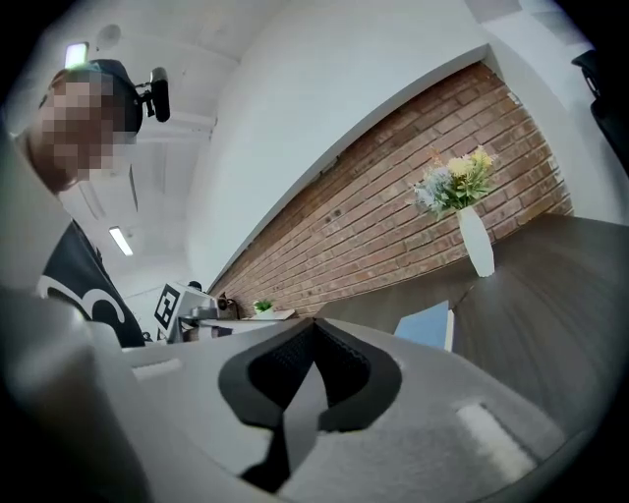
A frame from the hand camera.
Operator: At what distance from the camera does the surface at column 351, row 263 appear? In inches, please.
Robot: 30.1 in
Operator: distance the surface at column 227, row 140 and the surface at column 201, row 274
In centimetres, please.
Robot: 246.4 cm
